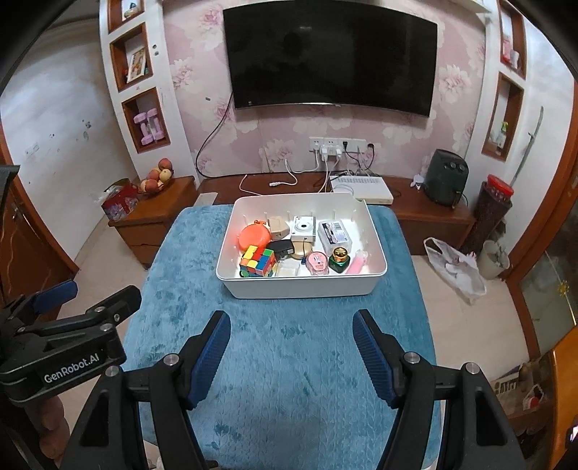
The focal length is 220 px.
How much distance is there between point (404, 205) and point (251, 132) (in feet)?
3.071

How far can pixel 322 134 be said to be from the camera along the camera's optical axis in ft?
3.634

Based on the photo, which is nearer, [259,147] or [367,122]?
[367,122]

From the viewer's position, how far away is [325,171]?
1.283m

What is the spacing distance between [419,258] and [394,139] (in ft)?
2.511

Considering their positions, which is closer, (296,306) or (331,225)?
(296,306)

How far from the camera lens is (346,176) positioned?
118.0 centimetres

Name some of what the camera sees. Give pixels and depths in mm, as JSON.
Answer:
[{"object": "colour cube", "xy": [257, 262], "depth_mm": 428}, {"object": "white bin", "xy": [300, 287], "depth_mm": 396}, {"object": "orange round case", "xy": [254, 233], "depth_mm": 491}, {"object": "white bag", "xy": [457, 269], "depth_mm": 1119}, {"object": "low TV bench", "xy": [415, 206], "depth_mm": 1066}, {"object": "gold cap", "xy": [339, 260], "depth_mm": 450}]

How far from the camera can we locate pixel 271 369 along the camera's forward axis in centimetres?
34.7

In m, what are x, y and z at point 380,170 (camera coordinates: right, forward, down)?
(0.548, 1.244, -0.537)

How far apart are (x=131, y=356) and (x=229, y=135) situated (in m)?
1.194

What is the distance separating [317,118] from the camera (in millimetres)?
1033

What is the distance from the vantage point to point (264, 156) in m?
1.230

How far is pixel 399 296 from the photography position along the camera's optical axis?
1.377 feet

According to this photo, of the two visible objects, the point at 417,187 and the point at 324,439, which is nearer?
the point at 324,439

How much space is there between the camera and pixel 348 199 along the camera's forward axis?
1.709ft

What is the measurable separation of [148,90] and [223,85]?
430mm

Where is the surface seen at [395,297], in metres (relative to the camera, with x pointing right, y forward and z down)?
(0.211, 0.420, 0.084)
